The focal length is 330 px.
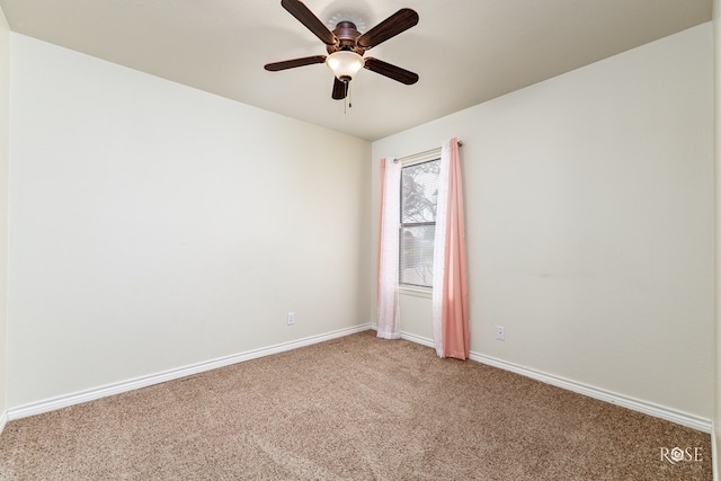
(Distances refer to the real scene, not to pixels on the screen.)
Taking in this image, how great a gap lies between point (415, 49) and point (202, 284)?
2527mm

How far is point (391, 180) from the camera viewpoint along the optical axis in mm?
3840

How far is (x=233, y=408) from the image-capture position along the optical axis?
2.22m

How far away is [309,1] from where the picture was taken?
1802mm

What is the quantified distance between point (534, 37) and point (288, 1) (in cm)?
161

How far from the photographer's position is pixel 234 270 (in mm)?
3047

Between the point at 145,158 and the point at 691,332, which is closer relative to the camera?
the point at 691,332

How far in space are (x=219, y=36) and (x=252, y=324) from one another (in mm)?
2387

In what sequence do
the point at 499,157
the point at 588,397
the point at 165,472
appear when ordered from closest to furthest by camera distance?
1. the point at 165,472
2. the point at 588,397
3. the point at 499,157

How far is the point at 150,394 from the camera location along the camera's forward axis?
2.40 m

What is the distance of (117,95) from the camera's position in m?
2.44

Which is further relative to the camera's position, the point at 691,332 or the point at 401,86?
the point at 401,86

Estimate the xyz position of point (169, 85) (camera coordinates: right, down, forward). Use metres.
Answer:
(-1.57, -1.28, 2.68)

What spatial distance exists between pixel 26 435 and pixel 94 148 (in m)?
1.86

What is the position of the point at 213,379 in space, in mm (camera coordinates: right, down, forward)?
(-1212, 1143, 2682)

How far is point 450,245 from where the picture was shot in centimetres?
319

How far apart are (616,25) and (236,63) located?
2530mm

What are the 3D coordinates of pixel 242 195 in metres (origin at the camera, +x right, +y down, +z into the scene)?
(-1.12, -0.43, 3.11)

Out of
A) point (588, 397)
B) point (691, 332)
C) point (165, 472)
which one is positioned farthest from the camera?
point (588, 397)

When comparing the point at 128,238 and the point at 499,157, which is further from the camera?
the point at 499,157

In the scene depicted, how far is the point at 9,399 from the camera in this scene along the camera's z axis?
6.72 ft

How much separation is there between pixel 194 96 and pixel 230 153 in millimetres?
539

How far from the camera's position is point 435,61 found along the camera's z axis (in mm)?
2389
